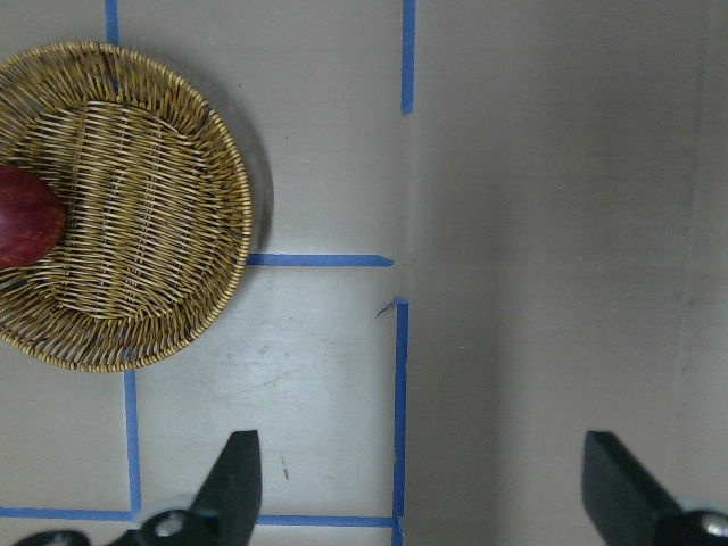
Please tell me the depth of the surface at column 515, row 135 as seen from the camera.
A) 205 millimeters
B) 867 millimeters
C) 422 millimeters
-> C
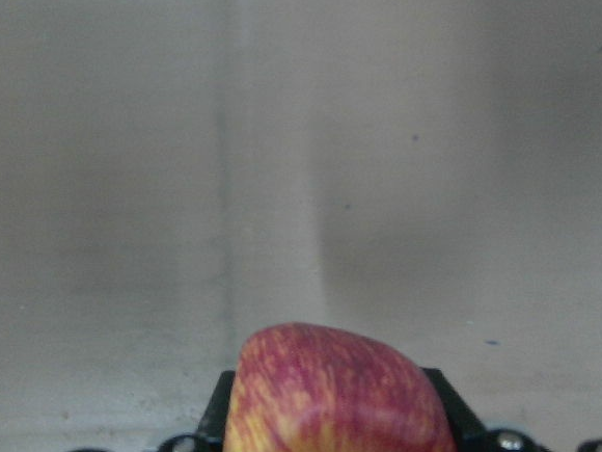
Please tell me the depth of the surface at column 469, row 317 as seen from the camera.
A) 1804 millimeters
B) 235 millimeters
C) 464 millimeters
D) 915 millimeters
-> B
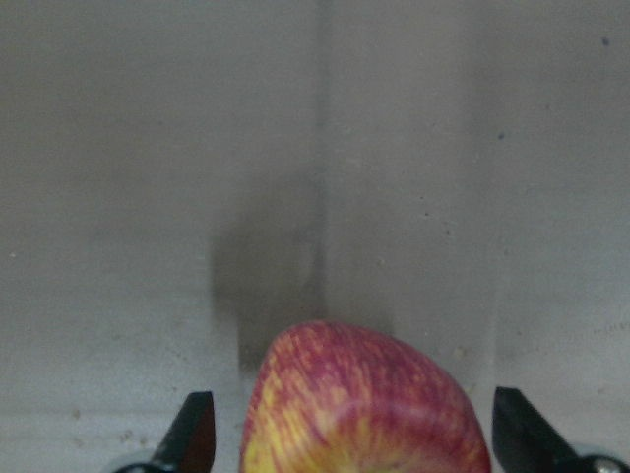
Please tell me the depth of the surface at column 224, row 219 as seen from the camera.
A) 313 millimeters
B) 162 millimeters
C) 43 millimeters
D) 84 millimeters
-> B
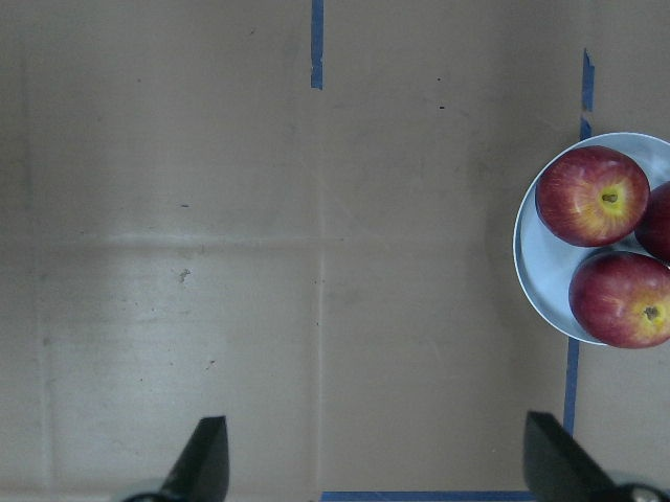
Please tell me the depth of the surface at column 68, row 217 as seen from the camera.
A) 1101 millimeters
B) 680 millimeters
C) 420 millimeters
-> C
